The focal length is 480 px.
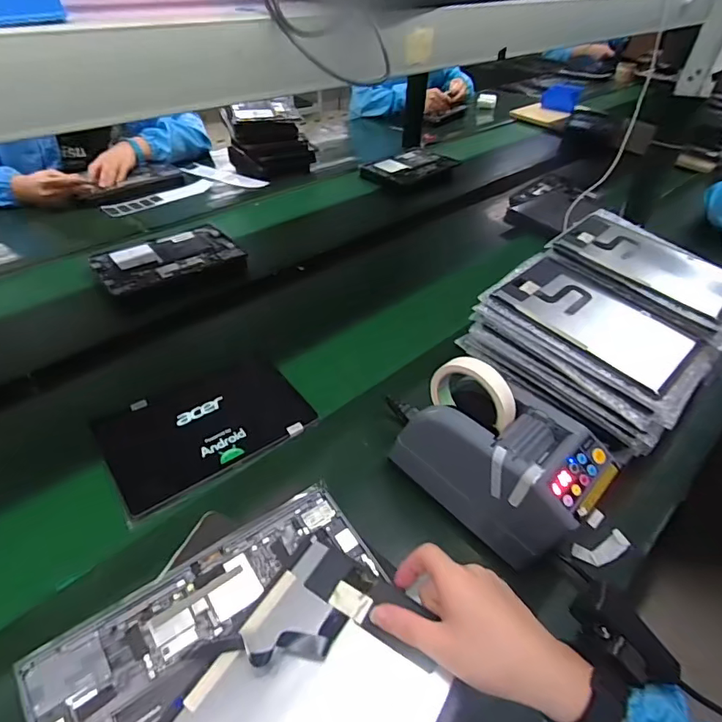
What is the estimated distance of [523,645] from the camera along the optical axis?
1.068ft

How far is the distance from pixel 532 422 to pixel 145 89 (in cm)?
45.6

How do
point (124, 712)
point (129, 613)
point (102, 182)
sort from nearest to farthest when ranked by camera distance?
point (124, 712) < point (129, 613) < point (102, 182)

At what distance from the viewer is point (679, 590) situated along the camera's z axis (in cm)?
129.7

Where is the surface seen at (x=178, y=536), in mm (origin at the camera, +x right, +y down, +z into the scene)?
(-194, 186, 506)

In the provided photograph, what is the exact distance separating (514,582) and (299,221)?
1.177 m

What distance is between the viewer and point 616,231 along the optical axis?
81.4 centimetres

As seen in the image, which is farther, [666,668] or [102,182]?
[102,182]

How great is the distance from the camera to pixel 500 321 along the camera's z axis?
681 mm

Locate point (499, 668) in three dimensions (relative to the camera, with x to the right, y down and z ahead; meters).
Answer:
(0.094, 0.209, 0.323)

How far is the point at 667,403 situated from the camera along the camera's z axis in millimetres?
586

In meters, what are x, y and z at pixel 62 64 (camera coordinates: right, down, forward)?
(-0.167, -0.166, 0.267)

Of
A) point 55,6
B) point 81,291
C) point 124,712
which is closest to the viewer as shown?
point 55,6

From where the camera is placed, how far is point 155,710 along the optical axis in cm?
32.6

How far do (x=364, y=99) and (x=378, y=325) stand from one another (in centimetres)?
133.8

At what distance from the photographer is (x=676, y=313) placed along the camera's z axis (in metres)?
0.679

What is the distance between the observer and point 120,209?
3.636 feet

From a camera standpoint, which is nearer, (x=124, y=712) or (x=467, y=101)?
(x=124, y=712)

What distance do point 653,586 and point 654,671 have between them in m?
1.244

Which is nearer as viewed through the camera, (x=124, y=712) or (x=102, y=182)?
(x=124, y=712)

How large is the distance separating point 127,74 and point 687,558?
4.929 ft

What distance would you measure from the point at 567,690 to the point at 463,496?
22.9 centimetres

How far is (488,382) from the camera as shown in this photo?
50.3 centimetres
